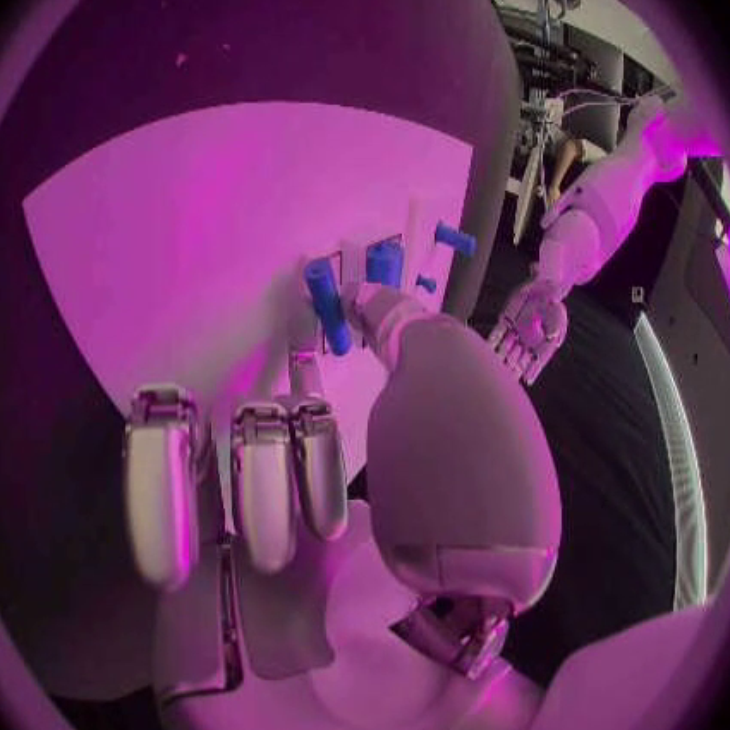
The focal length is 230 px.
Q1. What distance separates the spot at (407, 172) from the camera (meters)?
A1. about 0.170 meters

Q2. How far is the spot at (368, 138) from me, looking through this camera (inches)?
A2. about 4.9 inches

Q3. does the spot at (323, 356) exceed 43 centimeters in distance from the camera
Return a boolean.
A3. false

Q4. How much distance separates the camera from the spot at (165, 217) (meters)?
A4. about 0.062 meters

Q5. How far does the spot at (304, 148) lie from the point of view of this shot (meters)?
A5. about 0.098 meters

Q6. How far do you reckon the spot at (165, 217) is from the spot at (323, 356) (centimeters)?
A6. about 13.3 centimeters

